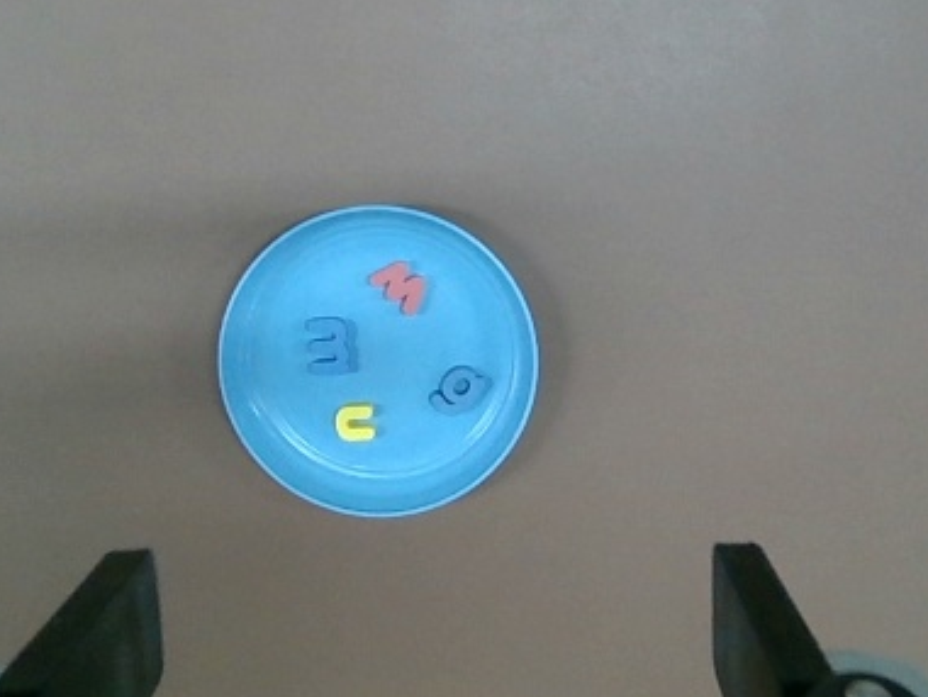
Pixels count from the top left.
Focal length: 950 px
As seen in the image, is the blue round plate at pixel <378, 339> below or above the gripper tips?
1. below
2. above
2. above
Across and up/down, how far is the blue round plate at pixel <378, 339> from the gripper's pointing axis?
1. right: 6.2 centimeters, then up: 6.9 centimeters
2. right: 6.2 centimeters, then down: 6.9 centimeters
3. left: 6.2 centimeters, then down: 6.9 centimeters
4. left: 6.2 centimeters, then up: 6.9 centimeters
3. left: 6.2 centimeters, then down: 6.9 centimeters
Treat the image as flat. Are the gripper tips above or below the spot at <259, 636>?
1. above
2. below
1. above
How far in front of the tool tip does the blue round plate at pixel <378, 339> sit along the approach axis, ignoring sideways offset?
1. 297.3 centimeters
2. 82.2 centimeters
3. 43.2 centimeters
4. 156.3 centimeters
3. 43.2 centimeters
